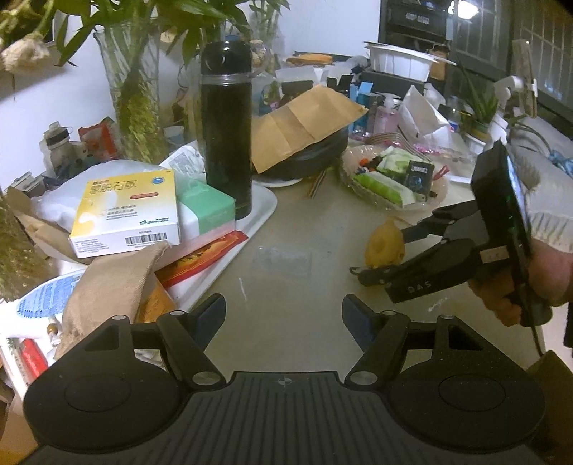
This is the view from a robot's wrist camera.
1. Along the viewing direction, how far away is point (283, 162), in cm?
41.4 centimetres
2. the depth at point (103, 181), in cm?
24.9 centimetres
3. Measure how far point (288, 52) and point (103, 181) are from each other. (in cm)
136.4 centimetres
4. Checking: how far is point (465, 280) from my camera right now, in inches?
6.9 inches
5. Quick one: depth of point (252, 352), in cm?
22.8 centimetres
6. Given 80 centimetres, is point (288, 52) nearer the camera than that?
no
